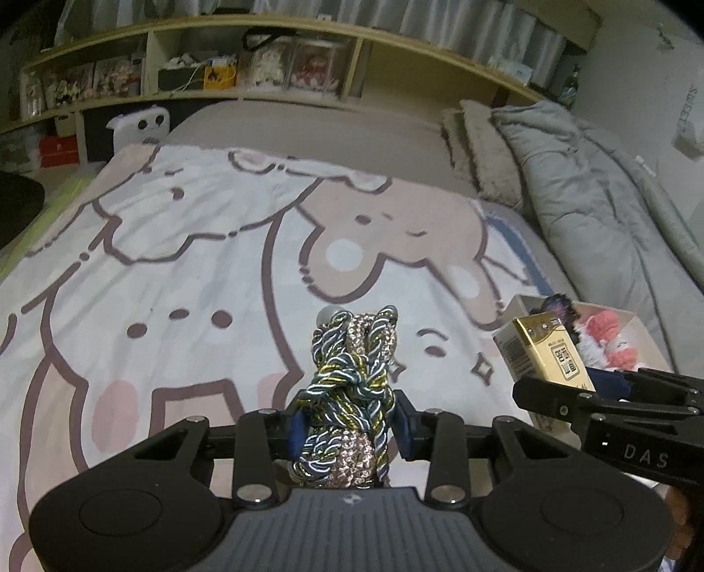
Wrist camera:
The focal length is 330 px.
the spot at 526,446 camera range: 8.1 cm
3D distance between the spot at 526,446 and the spot at 472,107: 102.6 cm
the spot at 360,469 ↔ the spot at 460,339 distance: 25.8 cm
